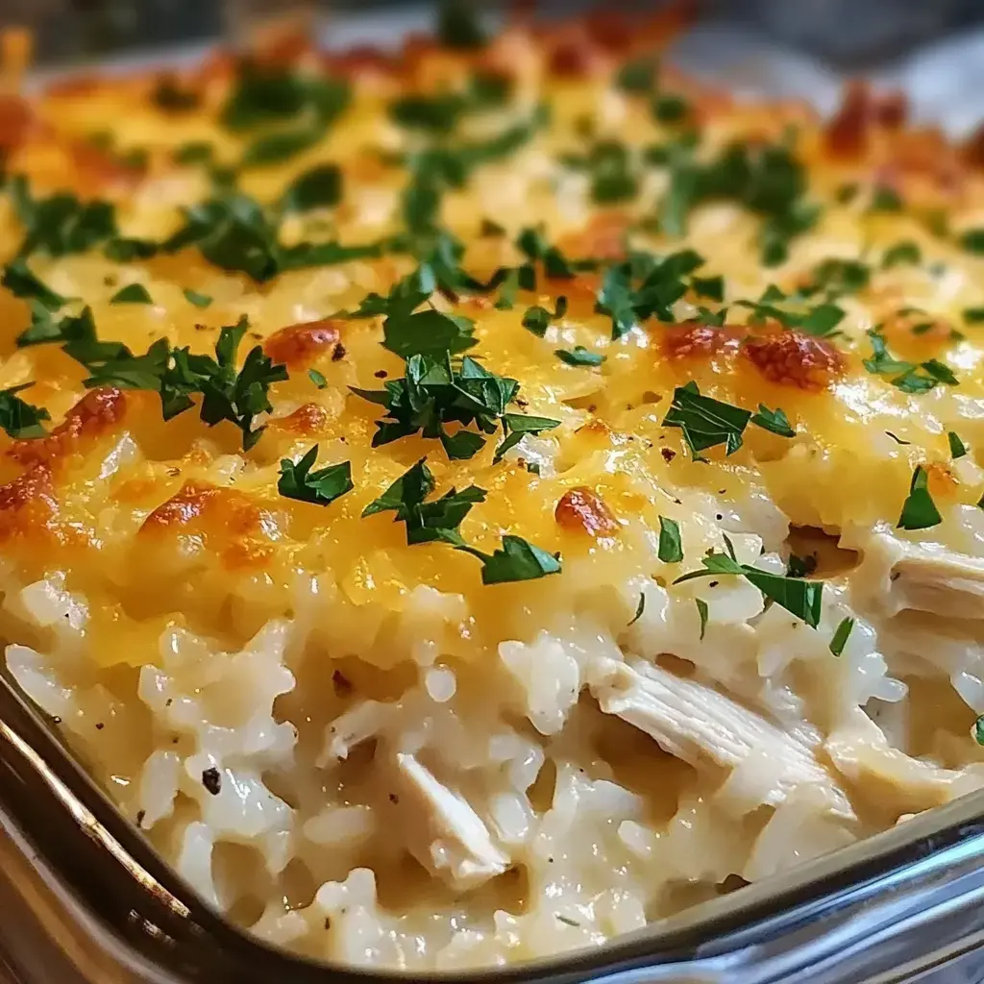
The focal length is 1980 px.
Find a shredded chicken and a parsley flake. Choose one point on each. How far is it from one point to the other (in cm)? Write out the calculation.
Shredded chicken: pixel (710, 728), depth ≈ 20.4 cm
Parsley flake: pixel (769, 586), depth ≈ 20.9 cm
Gap across the image ≈ 1.6 cm
Depth gap = 20.9 − 20.4 = 0.5 cm
Straight-line distance = √(gap across the image² + depth gap²) = √(1.6² + 0.5²) = 1.7 cm
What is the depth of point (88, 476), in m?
0.218
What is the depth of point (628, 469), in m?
0.217
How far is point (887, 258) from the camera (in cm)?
29.2
